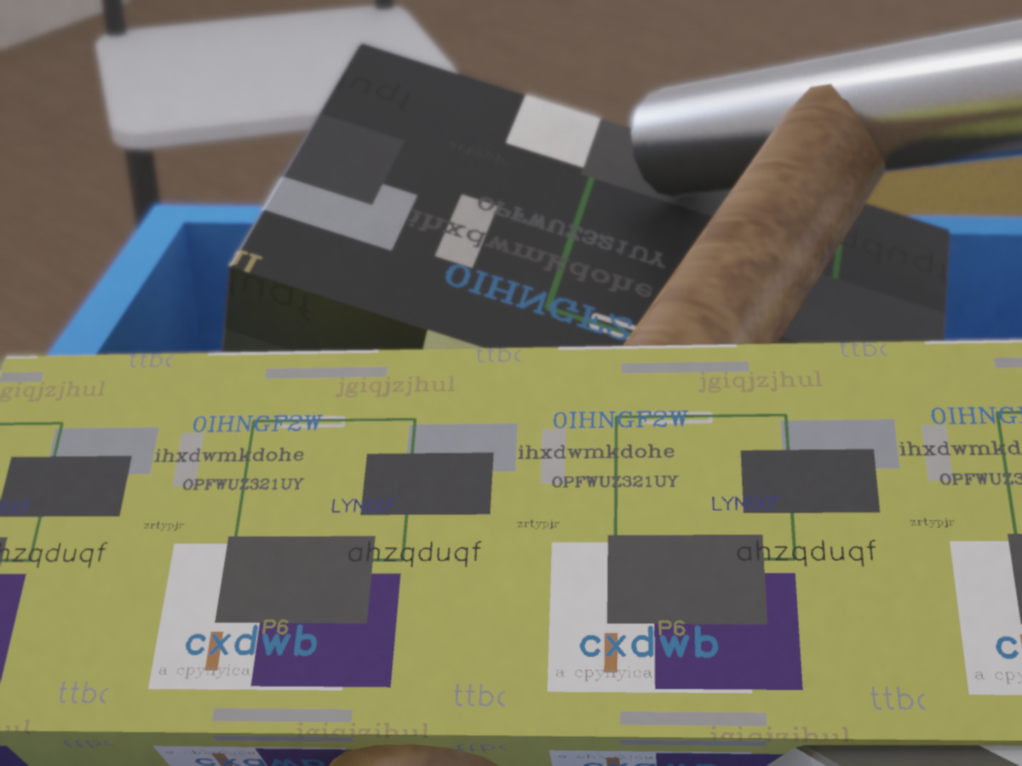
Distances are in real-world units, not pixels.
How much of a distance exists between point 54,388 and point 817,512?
0.461ft

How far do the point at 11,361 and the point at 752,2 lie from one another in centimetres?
372.6

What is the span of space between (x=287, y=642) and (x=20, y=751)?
0.163 ft

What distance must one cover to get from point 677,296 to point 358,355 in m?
0.063

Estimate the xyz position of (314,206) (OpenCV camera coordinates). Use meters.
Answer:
(-0.045, -0.041, 0.346)

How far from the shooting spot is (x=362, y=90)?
0.379m

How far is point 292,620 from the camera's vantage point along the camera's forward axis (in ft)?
0.822

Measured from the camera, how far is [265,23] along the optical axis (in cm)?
212.9

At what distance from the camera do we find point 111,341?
1.318 ft

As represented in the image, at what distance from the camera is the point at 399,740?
0.241 metres

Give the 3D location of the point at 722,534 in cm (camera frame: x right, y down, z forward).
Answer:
(3.5, 2.5, 25.2)

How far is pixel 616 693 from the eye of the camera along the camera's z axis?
0.783ft

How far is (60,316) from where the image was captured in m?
2.365

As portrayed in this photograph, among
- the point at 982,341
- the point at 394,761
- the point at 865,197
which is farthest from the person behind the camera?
the point at 865,197

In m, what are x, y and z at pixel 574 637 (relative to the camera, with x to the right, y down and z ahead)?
(0.010, 0.041, 0.244)

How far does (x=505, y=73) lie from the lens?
3.364 meters

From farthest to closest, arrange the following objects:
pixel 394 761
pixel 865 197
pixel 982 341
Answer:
pixel 865 197 > pixel 982 341 > pixel 394 761

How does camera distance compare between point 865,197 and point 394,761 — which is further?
point 865,197

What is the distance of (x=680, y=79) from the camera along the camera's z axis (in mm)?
3306

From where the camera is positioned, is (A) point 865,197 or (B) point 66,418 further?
(A) point 865,197

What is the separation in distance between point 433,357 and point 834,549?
8.0 cm

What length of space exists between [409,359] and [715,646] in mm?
78
